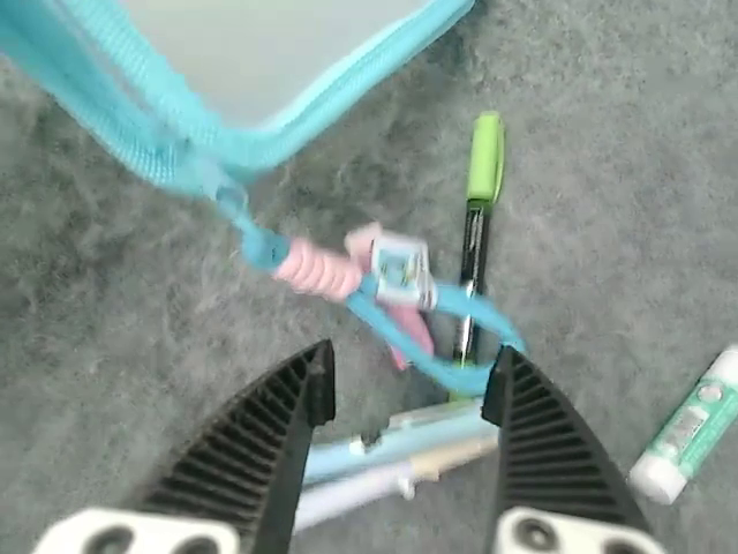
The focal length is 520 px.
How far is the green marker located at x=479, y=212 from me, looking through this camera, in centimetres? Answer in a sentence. The green marker located at x=479, y=212 appears at a camera distance of 23.9 cm.
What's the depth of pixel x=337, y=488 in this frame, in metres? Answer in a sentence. In this image, the depth of pixel x=337, y=488 is roughly 0.206 m.
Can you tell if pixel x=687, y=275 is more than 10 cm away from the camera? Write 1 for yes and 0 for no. 1
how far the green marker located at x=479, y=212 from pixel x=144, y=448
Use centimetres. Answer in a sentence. Measured point to point, the green marker located at x=479, y=212 and pixel x=144, y=448 are 16.9 cm apart.
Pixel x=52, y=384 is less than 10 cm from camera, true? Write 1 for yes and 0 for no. 0
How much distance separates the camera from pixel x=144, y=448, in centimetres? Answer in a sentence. Along the camera's viewing axis, pixel x=144, y=448 is 19.8 cm out.
